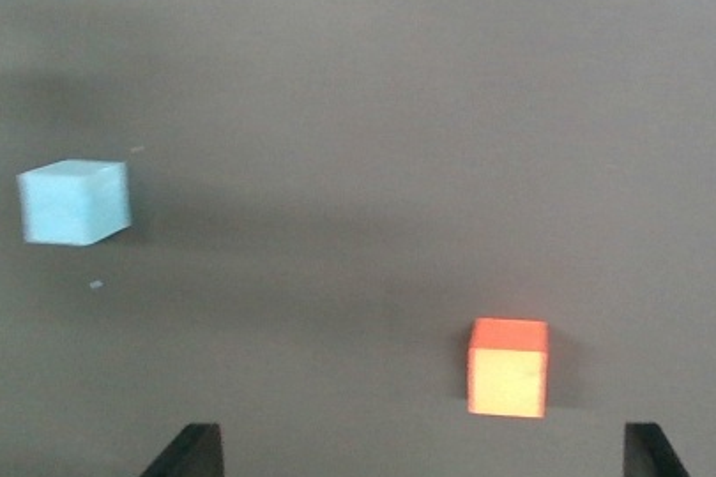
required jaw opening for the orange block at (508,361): 6.6 cm
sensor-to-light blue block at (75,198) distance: 58.1 cm
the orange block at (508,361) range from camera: 56.9 cm
